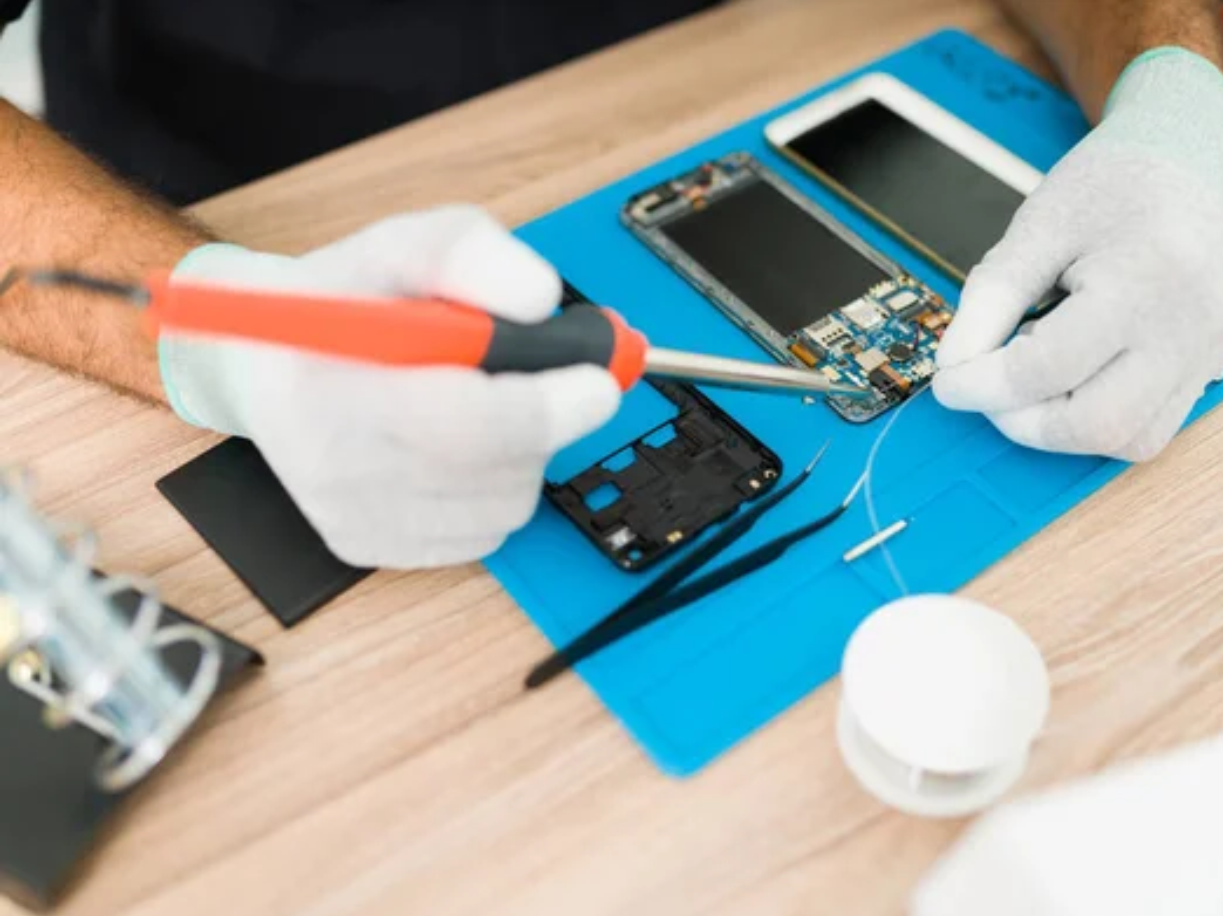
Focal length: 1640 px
Operator: The white wire — depth, in centimetres?
Robot: 60.1 cm.
Operator: The repair tool on table at pixel (697,589) — depth, in centimetres?
Robot: 56.8 cm.
Operator: The black rectangular object at pixel (668,483) — depth, in centimetres?
Robot: 59.6 cm.
Operator: Quick one: is the black rectangular object at pixel (668,483) under 5 cm wide?
Robot: No.
Operator: Estimate the physical length of the repair tool on table at pixel (697,589) from the picture. Report lengths in centimetres.
Robot: 13.8 cm.
